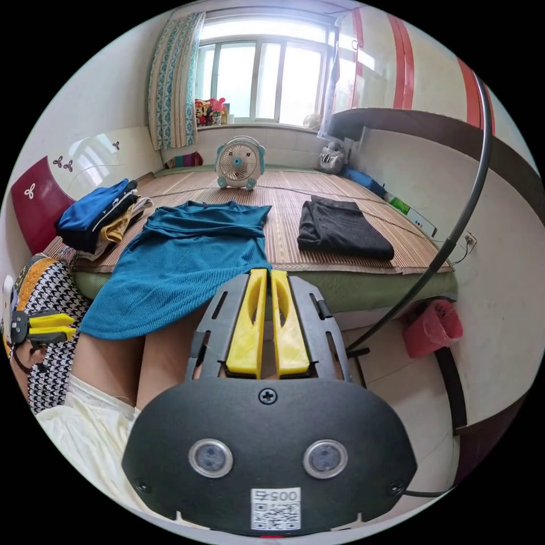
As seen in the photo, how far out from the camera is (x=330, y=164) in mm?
1276

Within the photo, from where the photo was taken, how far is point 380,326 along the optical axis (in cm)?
40.3

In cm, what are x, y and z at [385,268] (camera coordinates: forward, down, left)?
(42.2, -2.1, -34.1)

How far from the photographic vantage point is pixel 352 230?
48.7 centimetres

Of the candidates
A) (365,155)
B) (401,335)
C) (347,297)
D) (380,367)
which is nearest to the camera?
(347,297)

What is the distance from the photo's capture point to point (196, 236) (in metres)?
0.458

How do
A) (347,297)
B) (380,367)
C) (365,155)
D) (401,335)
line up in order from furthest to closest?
(365,155) → (401,335) → (380,367) → (347,297)

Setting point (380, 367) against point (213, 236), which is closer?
point (213, 236)

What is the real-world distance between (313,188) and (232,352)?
3.377ft

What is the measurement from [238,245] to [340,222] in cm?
35.5

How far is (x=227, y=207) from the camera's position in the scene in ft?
1.944

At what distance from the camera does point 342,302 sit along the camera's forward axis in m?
0.404

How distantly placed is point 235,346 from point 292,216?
0.577 metres

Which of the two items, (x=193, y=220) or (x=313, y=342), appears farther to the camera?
(x=193, y=220)

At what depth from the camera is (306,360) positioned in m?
0.062

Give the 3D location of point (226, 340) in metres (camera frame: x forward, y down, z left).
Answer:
(0.068, 0.030, 0.022)

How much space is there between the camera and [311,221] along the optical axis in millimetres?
528

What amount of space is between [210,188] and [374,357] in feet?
4.183

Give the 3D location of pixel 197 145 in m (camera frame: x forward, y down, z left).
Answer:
(1.198, -1.339, 0.801)

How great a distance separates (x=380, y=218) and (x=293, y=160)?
1.259 m

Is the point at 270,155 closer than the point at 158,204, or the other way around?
the point at 158,204

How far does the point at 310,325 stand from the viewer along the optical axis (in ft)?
0.248

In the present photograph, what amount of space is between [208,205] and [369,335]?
0.785m
